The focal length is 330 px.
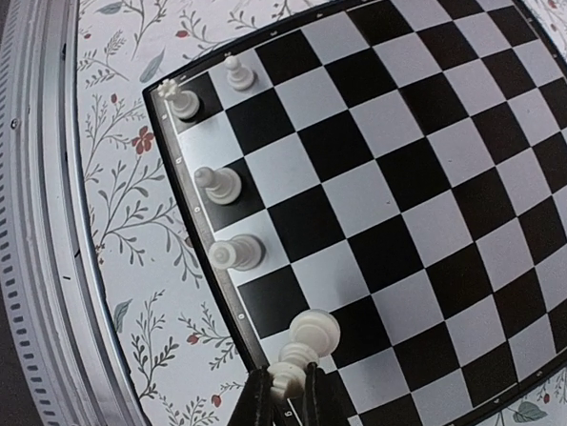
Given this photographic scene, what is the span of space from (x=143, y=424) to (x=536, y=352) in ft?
0.875

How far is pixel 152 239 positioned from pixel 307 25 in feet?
0.547

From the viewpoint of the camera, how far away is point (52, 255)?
0.682ft

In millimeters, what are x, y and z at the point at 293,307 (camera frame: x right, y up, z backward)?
(5, -49, -164)

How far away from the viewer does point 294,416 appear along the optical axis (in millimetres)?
65

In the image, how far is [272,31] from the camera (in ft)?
0.597

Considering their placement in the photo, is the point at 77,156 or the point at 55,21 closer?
the point at 77,156

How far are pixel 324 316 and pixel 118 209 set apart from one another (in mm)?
160

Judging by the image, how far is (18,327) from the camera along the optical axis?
208 millimetres

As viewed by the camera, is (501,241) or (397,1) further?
(397,1)

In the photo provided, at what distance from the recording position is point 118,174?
0.205 metres

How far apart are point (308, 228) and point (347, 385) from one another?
0.088m

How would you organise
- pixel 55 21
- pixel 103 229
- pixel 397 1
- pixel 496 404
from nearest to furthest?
pixel 496 404 < pixel 397 1 < pixel 103 229 < pixel 55 21

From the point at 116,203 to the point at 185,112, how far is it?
0.267ft

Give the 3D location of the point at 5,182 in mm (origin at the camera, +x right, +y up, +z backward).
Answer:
(-256, 29, -223)

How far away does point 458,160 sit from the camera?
159 millimetres

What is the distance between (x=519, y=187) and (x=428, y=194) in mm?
60

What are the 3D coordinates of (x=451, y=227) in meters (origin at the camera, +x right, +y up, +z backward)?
(0.089, -0.007, -0.156)

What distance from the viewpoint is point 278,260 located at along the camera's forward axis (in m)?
0.167

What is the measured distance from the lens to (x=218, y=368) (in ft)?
0.602

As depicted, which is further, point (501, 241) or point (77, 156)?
point (77, 156)

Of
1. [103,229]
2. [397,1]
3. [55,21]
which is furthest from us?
[55,21]

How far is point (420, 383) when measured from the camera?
0.151m
